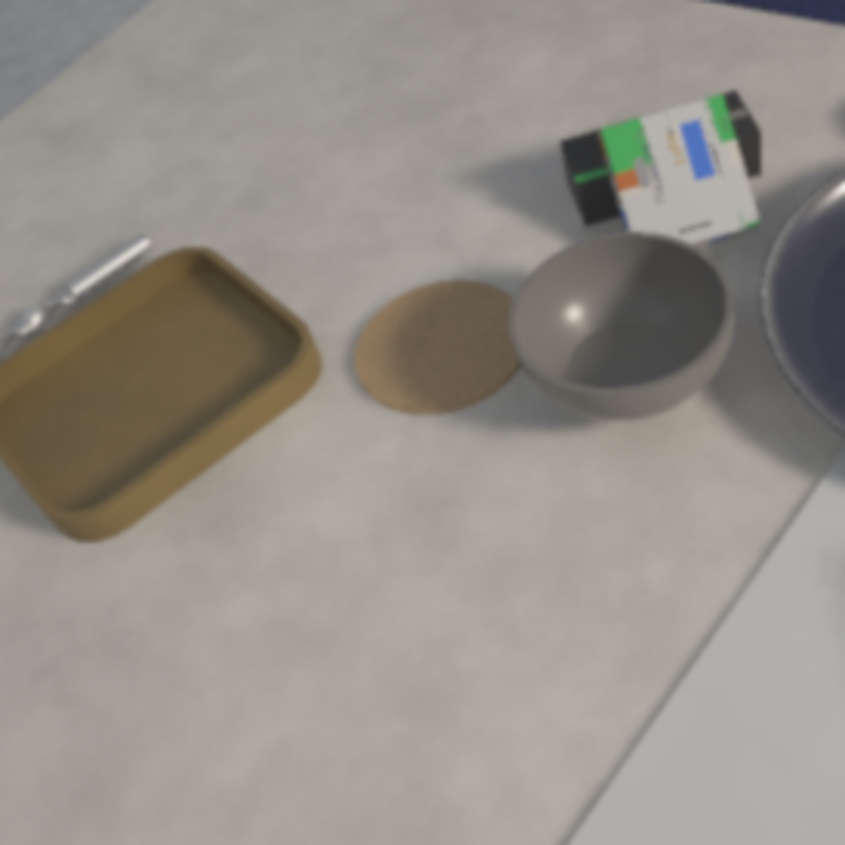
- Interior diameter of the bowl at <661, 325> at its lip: 10cm
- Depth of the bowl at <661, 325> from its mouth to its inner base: 4cm
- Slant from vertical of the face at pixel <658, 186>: 51 degrees
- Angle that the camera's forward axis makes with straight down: 42 degrees
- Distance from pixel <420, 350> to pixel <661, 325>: 13cm
